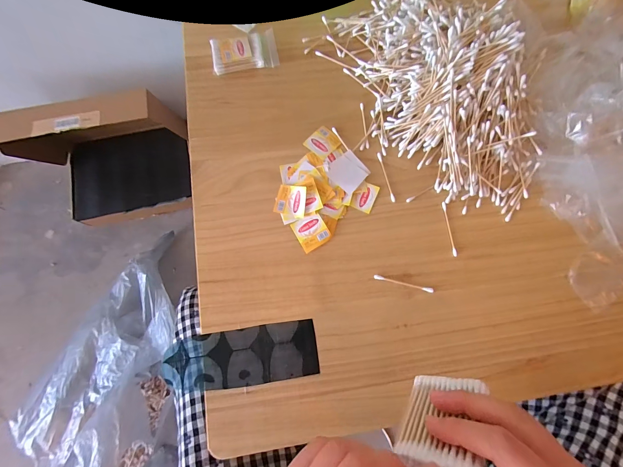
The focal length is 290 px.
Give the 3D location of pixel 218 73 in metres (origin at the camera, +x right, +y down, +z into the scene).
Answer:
(-0.134, -0.233, 0.416)

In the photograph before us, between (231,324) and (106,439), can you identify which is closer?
(231,324)

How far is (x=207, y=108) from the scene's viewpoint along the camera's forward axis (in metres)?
0.407

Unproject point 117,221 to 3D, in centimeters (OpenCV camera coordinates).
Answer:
(-59.5, -3.7, 88.0)

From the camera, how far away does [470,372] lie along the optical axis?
1.064ft

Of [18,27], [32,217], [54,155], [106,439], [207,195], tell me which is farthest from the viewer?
[18,27]

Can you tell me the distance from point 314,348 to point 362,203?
0.614 ft

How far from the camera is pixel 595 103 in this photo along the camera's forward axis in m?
0.370

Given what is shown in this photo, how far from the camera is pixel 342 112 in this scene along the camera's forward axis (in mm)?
410

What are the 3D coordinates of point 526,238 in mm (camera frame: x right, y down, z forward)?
(273, 6, 364)

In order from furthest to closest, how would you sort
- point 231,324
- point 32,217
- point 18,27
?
point 18,27, point 32,217, point 231,324

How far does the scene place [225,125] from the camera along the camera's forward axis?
0.405 metres

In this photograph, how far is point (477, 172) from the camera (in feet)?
1.219

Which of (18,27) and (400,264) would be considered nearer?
(400,264)

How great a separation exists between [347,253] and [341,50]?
312 millimetres

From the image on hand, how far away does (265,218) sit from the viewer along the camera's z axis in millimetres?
369

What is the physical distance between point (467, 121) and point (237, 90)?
0.318m

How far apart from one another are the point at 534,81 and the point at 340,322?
44.9cm

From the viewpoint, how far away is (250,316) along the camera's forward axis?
0.337m

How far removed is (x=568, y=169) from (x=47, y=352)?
47.51 inches

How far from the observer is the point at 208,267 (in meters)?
0.348

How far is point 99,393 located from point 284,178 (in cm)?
68.4

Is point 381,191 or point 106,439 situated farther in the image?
point 106,439
